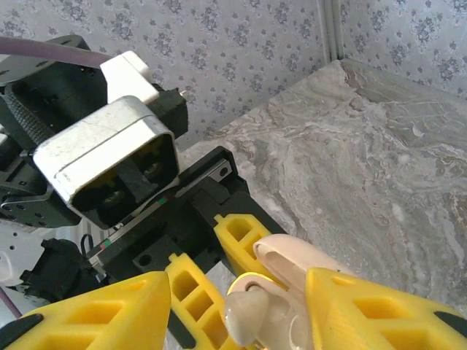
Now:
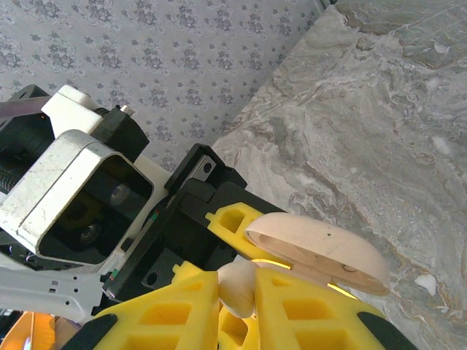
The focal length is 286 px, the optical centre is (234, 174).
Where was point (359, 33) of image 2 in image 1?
[355, 93]
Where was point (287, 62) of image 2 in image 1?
[285, 94]
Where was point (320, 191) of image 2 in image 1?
[284, 221]
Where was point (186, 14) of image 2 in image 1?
[210, 16]
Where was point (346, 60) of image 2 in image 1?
[338, 112]
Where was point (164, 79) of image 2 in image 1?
[168, 67]
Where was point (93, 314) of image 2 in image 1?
[21, 278]
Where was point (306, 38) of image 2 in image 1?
[308, 80]
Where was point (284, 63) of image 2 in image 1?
[282, 94]
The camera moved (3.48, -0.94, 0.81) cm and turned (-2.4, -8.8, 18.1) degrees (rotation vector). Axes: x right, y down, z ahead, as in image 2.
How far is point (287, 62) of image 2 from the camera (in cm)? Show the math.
In image 1: (285, 94)
Lens distortion: small
With the camera's turn undone = (285, 94) rotated by (2.4, 8.8, -18.1) degrees = (301, 59)
Parallax in x = 301 - 287 = 14 px
Pixels from centre = 301 - 234 = 67 px
Depth = (focal length * move right - pixels from centre * move ahead) / parallax = (286 * 3.48 - 67 * 0.81) / 14 = (995.28 - 54.27) / 14 = 941.01 / 14 = 67.2 cm
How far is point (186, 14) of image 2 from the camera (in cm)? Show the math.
In image 1: (210, 16)
Lens distortion: small
With the camera's turn undone = (210, 16) rotated by (2.4, 8.8, -18.1) degrees = (203, 11)
Parallax in x = 203 - 186 = 17 px
Pixels from centre = 203 - 234 = -31 px
Depth = (focal length * move right - pixels from centre * move ahead) / parallax = (286 * 3.48 - (-31) * 0.81) / 17 = (995.28 - (-25.11)) / 17 = 1020.39 / 17 = 60.0 cm
